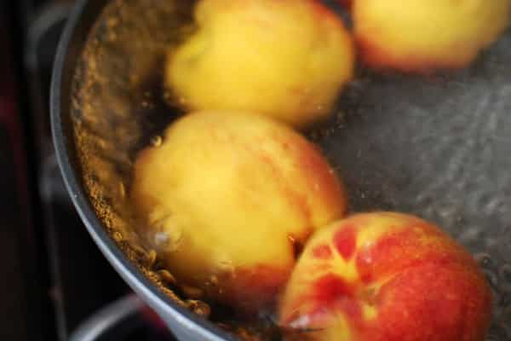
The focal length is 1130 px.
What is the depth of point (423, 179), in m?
0.396
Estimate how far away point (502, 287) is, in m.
0.374
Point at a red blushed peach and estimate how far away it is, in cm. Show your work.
Position in the image: (234, 202)
Edges: (134, 182), (341, 216)
Span in pixels = √((341 - 134)² + (216 - 182)²) = 210 px
True span ≈ 7.2 cm
Distance = focal length × true span / span in pixels = 1130 × 7.2 / 210 = 38.7 cm
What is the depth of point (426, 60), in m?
0.420
